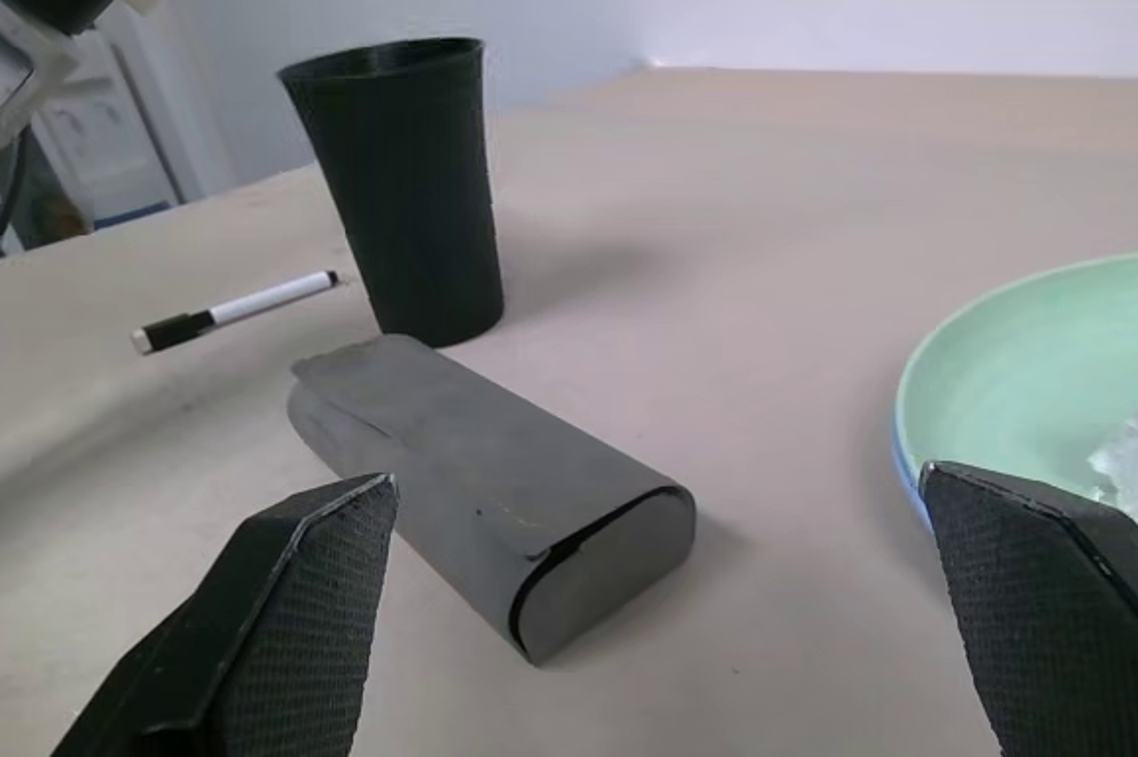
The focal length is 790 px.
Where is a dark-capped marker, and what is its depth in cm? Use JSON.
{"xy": [236, 312], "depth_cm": 41.5}
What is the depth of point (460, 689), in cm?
19.3
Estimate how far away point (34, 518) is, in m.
0.291
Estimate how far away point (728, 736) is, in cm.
17.0
